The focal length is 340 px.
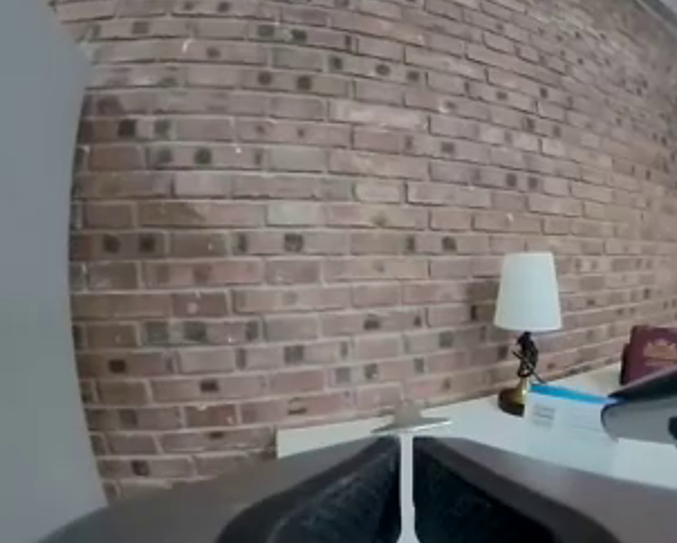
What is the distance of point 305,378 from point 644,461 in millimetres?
691

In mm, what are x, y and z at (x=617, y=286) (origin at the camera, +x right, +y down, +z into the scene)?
(936, 54, 906)

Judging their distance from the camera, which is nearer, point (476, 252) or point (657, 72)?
point (476, 252)

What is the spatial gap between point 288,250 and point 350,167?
0.734ft

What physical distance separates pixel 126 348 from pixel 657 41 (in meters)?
2.291

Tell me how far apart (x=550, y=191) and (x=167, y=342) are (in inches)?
40.51

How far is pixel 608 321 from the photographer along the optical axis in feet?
2.955

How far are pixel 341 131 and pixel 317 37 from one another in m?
0.238

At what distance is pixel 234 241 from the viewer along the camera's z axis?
677 millimetres

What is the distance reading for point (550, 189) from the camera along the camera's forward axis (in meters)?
0.829

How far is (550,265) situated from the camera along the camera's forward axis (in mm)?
652

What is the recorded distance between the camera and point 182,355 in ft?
2.175

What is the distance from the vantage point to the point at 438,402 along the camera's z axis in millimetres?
778

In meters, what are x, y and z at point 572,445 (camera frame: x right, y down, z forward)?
(0.197, 0.155, 0.230)

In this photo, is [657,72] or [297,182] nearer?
[297,182]

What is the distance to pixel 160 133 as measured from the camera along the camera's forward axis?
2.093 feet

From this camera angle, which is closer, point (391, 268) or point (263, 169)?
point (263, 169)

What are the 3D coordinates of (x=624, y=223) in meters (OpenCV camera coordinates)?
(0.976, -0.168, 0.905)

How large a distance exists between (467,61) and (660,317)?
4.022 ft

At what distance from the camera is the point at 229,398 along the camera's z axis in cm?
68.3

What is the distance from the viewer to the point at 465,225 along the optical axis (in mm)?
775

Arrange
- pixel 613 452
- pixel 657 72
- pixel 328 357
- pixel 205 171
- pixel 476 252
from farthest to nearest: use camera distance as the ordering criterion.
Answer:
pixel 657 72, pixel 476 252, pixel 328 357, pixel 205 171, pixel 613 452

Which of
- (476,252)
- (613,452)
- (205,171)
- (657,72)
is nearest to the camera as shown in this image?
(613,452)
